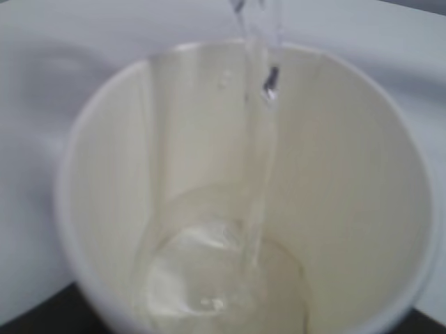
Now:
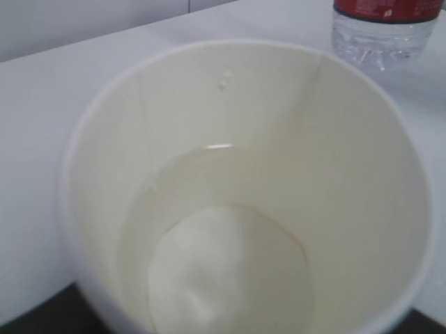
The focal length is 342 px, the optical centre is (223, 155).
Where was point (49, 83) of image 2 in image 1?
out of view
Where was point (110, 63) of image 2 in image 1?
out of view
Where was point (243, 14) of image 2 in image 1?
[26, 10]
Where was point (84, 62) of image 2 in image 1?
out of view
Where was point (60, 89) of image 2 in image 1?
out of view
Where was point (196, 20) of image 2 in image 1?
out of view
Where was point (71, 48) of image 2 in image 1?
out of view
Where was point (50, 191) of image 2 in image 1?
out of view
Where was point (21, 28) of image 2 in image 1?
out of view
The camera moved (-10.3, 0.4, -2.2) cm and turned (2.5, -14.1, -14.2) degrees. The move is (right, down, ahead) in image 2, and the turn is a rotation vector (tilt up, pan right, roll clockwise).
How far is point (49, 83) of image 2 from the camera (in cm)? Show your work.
Match in image 1: out of view, so can't triangulate
Estimated depth ≈ 28.1 cm
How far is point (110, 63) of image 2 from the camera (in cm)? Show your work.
Match in image 1: out of view, so can't triangulate
Estimated depth ≈ 31.6 cm
